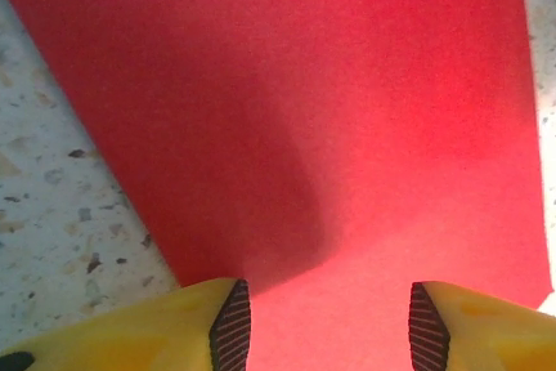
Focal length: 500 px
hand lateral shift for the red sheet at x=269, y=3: 1.1 cm to the left
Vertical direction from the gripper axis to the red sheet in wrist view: Up
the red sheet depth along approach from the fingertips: 1.9 cm
